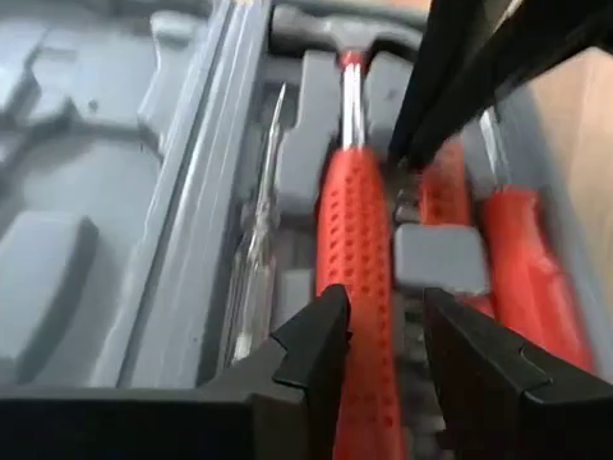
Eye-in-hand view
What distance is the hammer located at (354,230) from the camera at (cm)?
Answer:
13 centimeters.
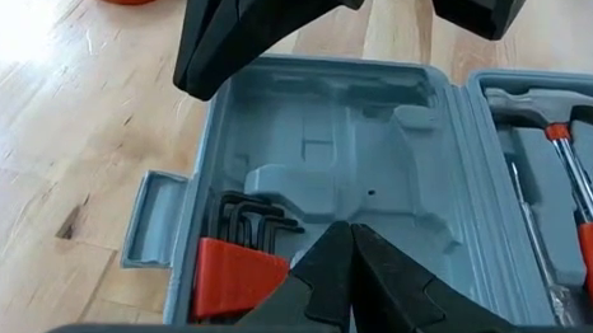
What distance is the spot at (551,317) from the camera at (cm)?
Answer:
15 centimeters.
